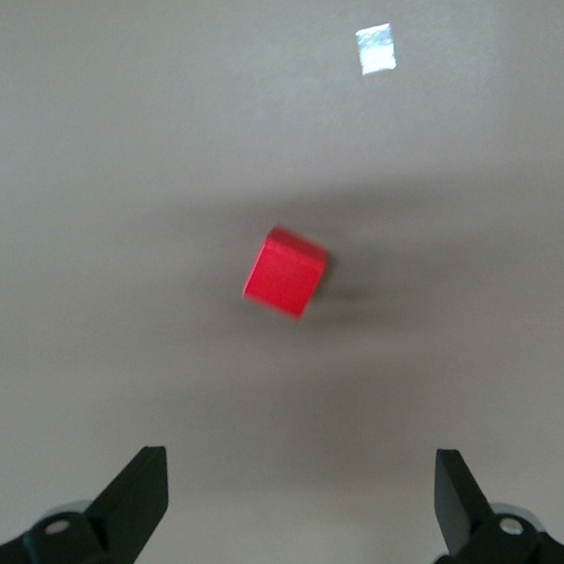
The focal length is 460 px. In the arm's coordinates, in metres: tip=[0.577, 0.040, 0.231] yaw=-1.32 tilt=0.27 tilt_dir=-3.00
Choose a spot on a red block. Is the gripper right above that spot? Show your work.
Red block: at (289, 264)
Where the gripper would land: (326, 261)
Gap right in the image ≈ -0.024 m
Gap up in the image ≈ 0.013 m
Image right, in the arm's axes = (cos(yaw), sin(yaw)) = (cos(-1.32), sin(-1.32)) = (0.248, -0.969)
Image up, in the arm's axes = (-sin(yaw), cos(yaw)) = (0.969, 0.248)
Move = gap right × image right + gap up × image up = -0.024 × (0.248, -0.969) + 0.013 × (0.969, 0.248) = (0.007, 0.026) m
Target = tip + move = (0.577, 0.040) + (0.007, 0.026) = (0.584, 0.066) m
Length of the move = √(0.007² + 0.026²) = 0.027 m
Lined up (within 0.02 m)? 0.027 ≥ 0.02, so no
